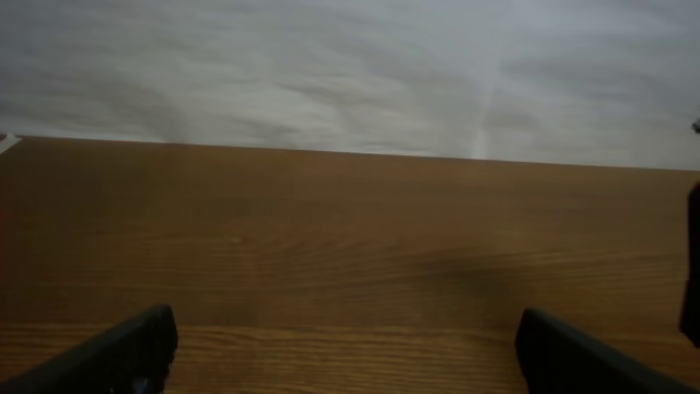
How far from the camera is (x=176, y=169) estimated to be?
537 mm

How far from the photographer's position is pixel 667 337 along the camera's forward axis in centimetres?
31.6

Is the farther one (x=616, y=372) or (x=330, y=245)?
(x=330, y=245)

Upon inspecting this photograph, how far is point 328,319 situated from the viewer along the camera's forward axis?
0.312 metres

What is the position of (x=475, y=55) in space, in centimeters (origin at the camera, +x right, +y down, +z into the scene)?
(20.2, -21.6, 53.5)

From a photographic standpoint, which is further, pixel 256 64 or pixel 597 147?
pixel 597 147

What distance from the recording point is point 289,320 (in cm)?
30.8

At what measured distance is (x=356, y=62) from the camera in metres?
0.538

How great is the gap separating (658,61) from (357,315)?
620 millimetres

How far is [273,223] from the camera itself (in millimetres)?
432

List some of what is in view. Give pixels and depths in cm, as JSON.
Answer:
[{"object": "pale wall", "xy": [350, 66], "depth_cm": 54.2}]

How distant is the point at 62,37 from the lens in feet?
1.654

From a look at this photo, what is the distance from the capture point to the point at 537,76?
21.91 inches

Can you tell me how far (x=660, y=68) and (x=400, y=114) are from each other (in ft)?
1.346

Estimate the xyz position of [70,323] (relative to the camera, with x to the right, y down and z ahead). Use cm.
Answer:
(-22.5, 10.4, 29.1)

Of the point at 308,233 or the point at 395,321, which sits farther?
the point at 308,233

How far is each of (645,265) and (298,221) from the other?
16.18 inches

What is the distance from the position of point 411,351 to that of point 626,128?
0.603 meters
